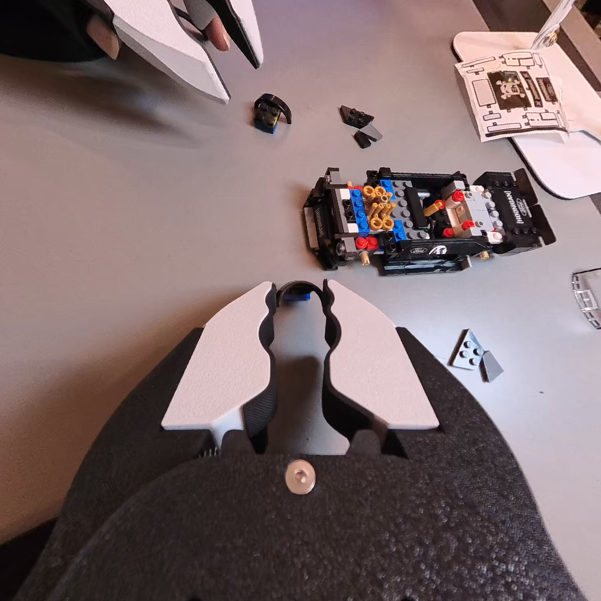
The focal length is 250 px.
Give me the range from the camera to point x=584, y=402. I need it in m.
Answer: Approximately 0.178m.
Of the two, point x=581, y=169 and point x=425, y=413, which one is farther back?
Answer: Point x=581, y=169.
dist point x=425, y=413 to point x=443, y=348? I need it in m.
Answer: Approximately 0.124m.
Which of the two, point x=261, y=212 or point x=420, y=89, is further from the camera?
Answer: Point x=420, y=89.
